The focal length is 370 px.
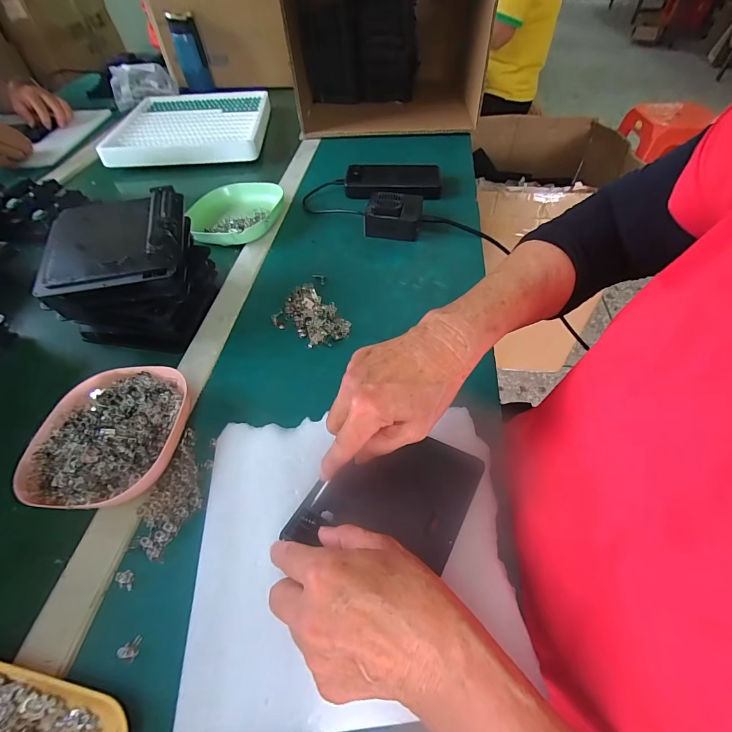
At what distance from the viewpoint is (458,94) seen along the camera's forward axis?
97.7 cm

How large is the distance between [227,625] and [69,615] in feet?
0.391

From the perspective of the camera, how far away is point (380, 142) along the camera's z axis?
75.7 centimetres

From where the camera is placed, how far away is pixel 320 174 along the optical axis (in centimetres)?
67.0

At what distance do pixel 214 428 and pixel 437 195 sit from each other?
490mm

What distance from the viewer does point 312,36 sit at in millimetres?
699

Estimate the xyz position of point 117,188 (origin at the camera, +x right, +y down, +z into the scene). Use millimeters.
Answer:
(-463, -330, 689)

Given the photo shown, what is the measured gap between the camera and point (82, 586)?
27.6 centimetres

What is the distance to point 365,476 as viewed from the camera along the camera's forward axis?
11.84 inches

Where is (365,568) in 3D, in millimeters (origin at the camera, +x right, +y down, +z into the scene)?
(0, 113, 206)

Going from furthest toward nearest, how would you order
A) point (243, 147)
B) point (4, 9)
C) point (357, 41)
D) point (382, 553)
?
point (4, 9) → point (357, 41) → point (243, 147) → point (382, 553)

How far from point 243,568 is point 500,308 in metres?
0.267

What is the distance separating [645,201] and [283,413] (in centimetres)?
35.2

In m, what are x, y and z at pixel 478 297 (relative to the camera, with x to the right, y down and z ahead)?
(0.084, -0.051, 0.278)

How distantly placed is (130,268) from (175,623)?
1.028 ft

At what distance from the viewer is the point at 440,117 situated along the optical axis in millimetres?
865

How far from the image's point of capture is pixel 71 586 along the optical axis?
0.905 feet

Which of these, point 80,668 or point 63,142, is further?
point 63,142

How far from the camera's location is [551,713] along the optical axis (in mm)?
176

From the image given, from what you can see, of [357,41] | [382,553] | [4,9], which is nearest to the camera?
[382,553]

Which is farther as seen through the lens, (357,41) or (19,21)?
(19,21)

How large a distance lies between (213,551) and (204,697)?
0.272 ft

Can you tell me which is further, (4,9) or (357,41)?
(4,9)
